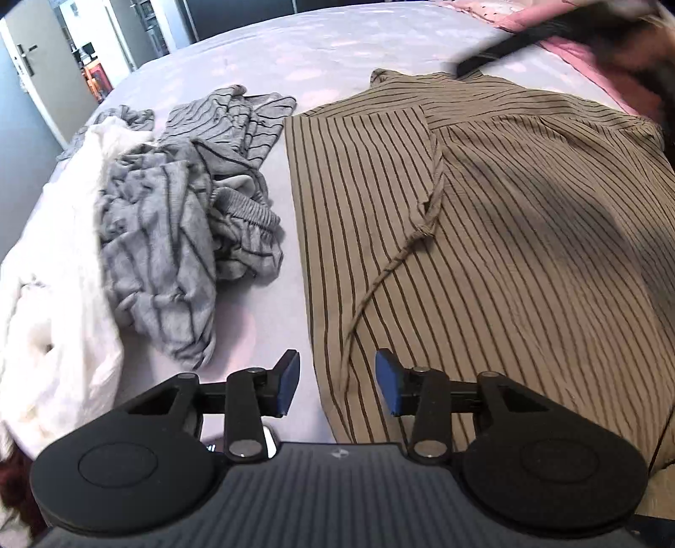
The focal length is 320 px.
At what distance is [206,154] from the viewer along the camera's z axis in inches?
9.39

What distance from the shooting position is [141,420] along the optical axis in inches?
2.38

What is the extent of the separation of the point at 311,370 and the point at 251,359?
52 millimetres

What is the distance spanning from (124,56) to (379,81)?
344.5 cm

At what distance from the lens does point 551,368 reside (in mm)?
210

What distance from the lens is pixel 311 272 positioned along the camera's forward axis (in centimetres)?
27.7

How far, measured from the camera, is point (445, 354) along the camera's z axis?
23.1 centimetres

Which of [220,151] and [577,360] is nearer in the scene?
[577,360]

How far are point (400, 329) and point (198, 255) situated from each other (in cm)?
16.4

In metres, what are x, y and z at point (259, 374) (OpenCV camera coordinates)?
(-0.027, 0.030, 0.099)

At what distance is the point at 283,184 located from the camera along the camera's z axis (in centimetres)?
34.5

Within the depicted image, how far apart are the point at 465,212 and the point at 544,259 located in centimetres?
9.4

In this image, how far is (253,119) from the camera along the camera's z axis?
39.5 cm

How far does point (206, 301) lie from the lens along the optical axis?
0.715 ft

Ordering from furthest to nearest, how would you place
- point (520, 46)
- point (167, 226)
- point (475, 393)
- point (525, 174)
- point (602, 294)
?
point (525, 174)
point (602, 294)
point (167, 226)
point (520, 46)
point (475, 393)

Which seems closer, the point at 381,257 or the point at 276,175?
the point at 381,257

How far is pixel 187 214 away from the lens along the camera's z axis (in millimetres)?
203

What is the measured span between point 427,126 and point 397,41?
20.84 inches

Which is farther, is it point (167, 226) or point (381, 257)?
point (381, 257)

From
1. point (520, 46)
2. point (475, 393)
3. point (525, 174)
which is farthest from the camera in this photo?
point (525, 174)

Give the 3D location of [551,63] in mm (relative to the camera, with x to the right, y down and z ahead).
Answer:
(598, -624, 575)

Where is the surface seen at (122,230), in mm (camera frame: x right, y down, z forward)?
(-172, -42, 204)

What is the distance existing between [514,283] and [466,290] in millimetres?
49
